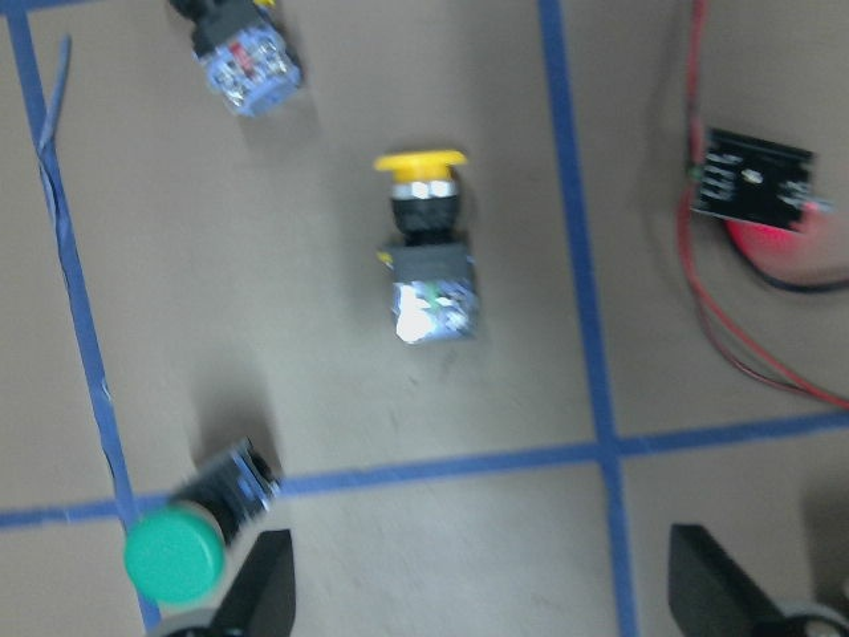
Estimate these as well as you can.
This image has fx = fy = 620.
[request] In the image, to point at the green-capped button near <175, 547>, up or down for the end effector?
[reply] down
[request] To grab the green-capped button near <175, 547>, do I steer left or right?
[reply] left
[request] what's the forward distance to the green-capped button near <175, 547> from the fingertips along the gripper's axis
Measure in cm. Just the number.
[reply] 6.4
